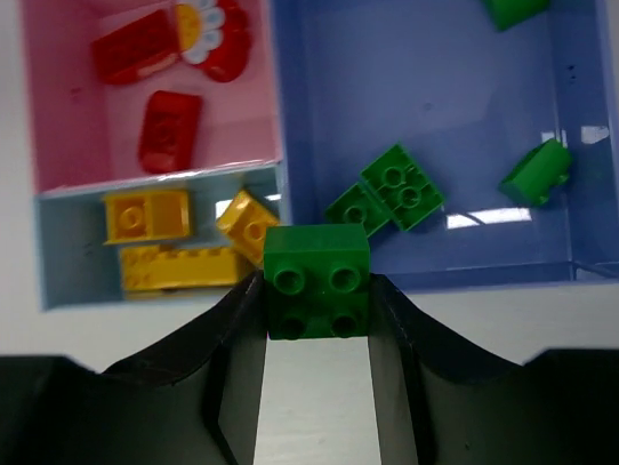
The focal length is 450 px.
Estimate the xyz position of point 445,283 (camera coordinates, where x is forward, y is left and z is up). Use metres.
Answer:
(0.275, -0.084, -0.031)

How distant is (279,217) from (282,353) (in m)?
0.099

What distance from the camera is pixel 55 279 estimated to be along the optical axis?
29.2 cm

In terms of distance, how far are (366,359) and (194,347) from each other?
0.241m

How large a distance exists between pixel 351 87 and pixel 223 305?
0.749ft

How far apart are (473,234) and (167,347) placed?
24.1 cm

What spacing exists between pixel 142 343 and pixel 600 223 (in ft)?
1.045

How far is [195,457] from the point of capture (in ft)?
0.220

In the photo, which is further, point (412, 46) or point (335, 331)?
point (412, 46)

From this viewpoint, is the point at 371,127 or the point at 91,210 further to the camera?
the point at 91,210

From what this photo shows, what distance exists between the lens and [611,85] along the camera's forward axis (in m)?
0.203

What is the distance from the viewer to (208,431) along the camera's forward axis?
7.3 centimetres

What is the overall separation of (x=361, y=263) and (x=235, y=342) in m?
0.053

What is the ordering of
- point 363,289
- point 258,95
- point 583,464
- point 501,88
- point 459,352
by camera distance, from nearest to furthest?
point 583,464, point 459,352, point 363,289, point 501,88, point 258,95

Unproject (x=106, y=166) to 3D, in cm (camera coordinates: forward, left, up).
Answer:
(34.4, 15.5, 5.1)

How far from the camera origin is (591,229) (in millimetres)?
237

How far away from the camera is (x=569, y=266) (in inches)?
10.68

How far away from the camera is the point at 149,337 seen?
1.150 ft

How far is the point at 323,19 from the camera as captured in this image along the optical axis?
0.305 meters

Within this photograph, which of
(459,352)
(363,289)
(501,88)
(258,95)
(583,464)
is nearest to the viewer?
(583,464)

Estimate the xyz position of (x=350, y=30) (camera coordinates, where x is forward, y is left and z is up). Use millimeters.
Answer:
(302, -28, 138)

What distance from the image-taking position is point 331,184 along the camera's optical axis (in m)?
0.307
